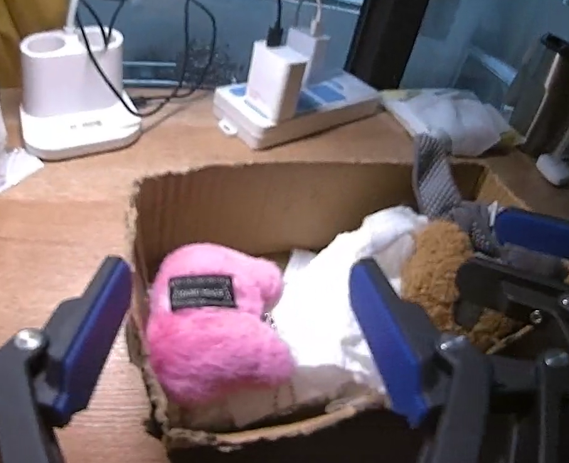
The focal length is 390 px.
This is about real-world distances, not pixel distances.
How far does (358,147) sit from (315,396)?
285 mm

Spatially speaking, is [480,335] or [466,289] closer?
[466,289]

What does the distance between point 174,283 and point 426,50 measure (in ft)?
7.273

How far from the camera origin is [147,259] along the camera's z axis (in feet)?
0.689

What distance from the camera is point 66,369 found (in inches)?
2.68

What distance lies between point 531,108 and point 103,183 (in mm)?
531

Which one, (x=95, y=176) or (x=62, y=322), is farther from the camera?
(x=95, y=176)

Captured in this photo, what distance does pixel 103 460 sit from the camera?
0.460 feet

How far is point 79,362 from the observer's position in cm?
7.4

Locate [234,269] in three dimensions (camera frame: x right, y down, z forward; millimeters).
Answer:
(-20, 15, 152)

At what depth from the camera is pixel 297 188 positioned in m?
0.220

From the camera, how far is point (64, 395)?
0.065 metres

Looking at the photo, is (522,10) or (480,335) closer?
(480,335)

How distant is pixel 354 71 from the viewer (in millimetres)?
549

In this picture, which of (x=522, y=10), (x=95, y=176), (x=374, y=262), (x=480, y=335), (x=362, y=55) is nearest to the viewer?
(x=374, y=262)

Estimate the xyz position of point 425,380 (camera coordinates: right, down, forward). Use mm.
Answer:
(31, 33, 76)

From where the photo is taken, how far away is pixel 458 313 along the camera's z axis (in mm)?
164

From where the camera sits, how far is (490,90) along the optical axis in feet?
6.253

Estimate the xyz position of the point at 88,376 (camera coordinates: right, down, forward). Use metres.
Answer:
(-0.044, 0.036, 0.077)

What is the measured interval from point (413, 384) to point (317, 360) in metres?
0.060

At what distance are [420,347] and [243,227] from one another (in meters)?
0.155

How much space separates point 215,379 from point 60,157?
225 mm

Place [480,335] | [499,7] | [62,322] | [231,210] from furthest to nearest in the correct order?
[499,7] → [231,210] → [480,335] → [62,322]
